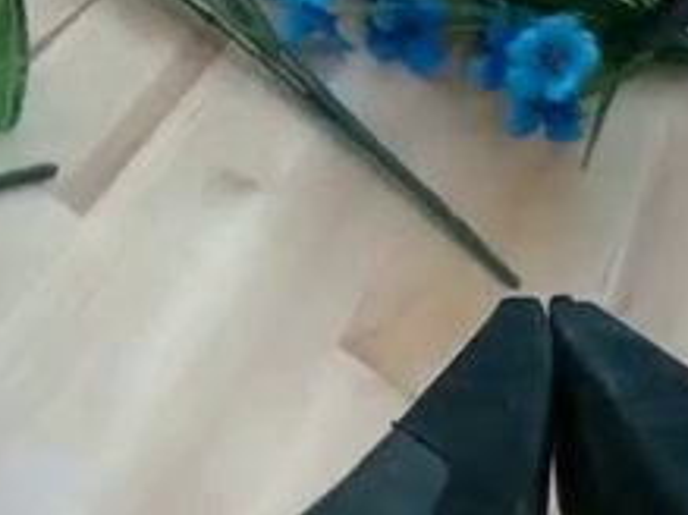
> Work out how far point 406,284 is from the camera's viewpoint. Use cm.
about 36.0 cm
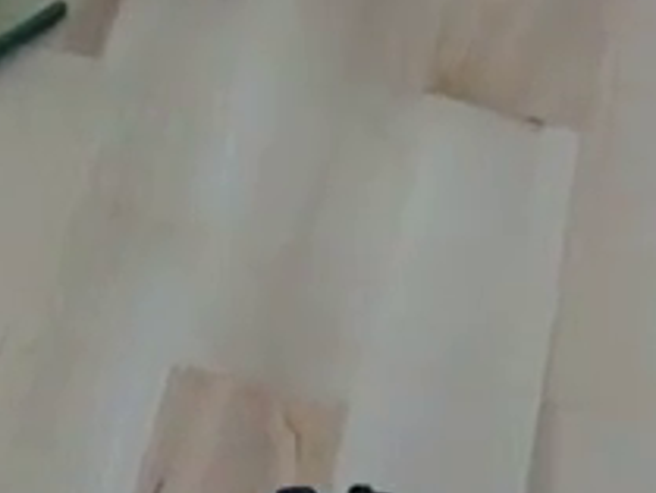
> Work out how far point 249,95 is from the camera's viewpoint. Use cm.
about 27.8 cm
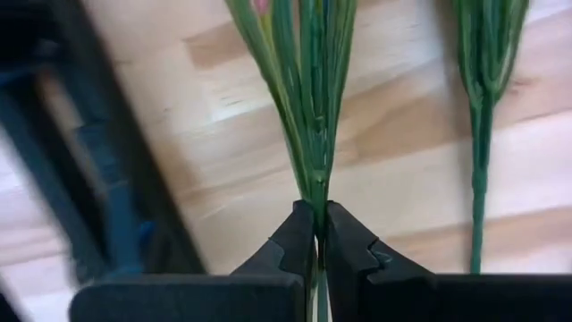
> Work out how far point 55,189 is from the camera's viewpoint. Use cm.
about 17.1 cm
